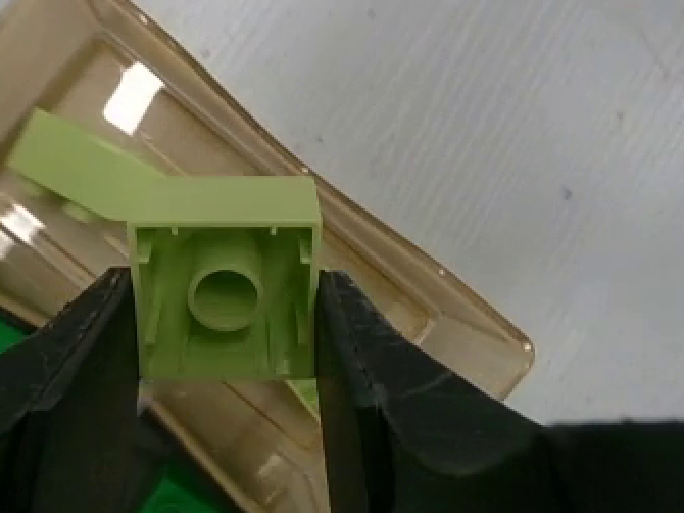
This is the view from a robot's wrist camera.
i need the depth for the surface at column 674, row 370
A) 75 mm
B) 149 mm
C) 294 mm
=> C) 294 mm
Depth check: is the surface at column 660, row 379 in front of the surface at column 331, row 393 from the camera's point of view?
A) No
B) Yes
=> A) No
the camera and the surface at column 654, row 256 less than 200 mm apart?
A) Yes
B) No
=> B) No
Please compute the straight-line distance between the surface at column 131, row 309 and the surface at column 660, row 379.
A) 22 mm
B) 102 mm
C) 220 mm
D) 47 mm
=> C) 220 mm
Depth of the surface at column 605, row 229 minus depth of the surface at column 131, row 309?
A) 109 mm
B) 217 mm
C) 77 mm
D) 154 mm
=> D) 154 mm
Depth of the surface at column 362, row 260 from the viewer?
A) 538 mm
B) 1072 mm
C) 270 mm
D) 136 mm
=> C) 270 mm
